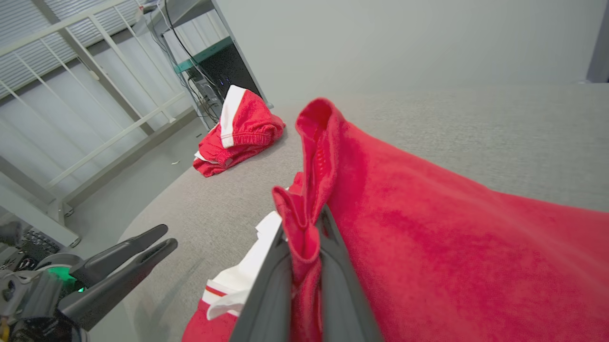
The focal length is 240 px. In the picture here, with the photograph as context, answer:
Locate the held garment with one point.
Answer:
[428, 238]

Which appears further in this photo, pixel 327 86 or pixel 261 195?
pixel 327 86

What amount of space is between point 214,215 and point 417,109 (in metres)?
0.304

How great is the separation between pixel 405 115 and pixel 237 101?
0.256 metres

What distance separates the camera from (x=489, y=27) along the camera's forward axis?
436 millimetres

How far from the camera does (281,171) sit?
1.045ft

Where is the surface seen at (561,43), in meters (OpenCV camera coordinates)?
(0.457, -0.223, 0.387)

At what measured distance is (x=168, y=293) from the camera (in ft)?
0.782

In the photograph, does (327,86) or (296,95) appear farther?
(296,95)

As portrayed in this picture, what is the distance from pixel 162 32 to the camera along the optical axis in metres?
0.895

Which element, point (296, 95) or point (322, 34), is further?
point (296, 95)

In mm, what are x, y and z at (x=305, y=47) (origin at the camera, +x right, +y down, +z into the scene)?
(8, -375, 720)

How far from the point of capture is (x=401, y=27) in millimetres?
529

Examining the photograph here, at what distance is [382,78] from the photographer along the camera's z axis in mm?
635

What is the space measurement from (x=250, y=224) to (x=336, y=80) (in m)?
0.603

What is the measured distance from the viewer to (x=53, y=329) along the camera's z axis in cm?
13.2

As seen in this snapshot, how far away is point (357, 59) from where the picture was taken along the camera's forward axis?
64.4cm

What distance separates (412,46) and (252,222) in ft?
1.783
